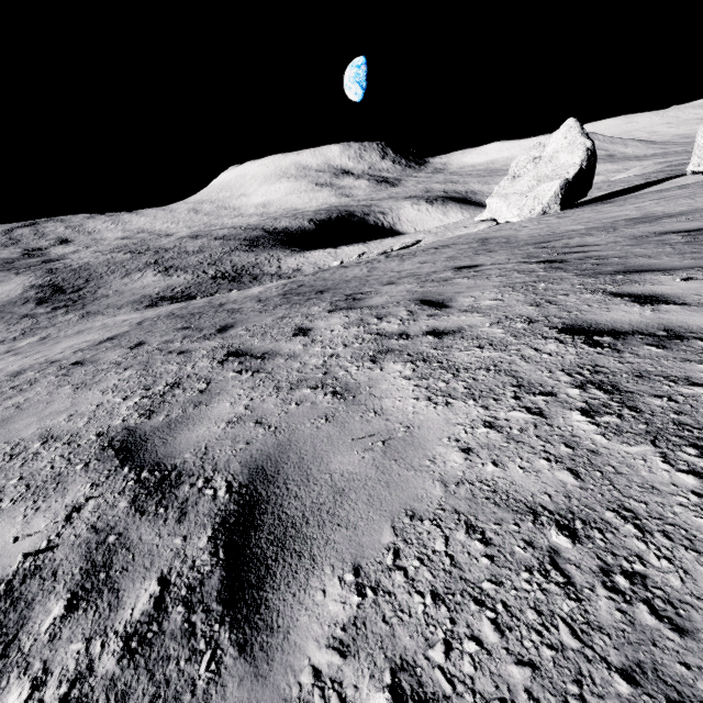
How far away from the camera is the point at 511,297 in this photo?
437 centimetres

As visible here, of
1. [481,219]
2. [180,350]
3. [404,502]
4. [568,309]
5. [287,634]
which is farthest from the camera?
[481,219]

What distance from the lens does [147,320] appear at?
12375 mm

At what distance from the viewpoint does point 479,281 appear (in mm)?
5898

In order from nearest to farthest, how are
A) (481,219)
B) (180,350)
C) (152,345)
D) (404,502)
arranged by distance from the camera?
1. (404,502)
2. (180,350)
3. (152,345)
4. (481,219)

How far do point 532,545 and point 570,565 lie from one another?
0.13m

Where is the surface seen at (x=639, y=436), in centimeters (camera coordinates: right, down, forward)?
(148, 44, 181)

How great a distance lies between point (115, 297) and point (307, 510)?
62.8 meters

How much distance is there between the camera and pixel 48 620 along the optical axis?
4.96 ft

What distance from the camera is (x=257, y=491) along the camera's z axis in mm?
2004

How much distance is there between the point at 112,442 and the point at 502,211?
26490 mm

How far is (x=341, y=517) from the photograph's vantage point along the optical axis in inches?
67.0

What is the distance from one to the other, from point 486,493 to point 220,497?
4.75 ft

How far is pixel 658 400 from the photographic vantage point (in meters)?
2.05

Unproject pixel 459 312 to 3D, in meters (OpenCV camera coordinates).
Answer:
(1.33, -0.48, 4.32)

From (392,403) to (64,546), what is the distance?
213cm

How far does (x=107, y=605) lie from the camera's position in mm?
1517

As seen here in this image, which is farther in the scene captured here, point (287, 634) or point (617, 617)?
point (287, 634)

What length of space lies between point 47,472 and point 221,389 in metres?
1.49

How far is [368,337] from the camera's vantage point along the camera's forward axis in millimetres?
4305

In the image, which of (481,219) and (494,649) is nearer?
(494,649)

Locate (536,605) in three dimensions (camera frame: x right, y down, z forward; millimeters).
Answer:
(623, 856, 1183)

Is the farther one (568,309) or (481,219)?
(481,219)
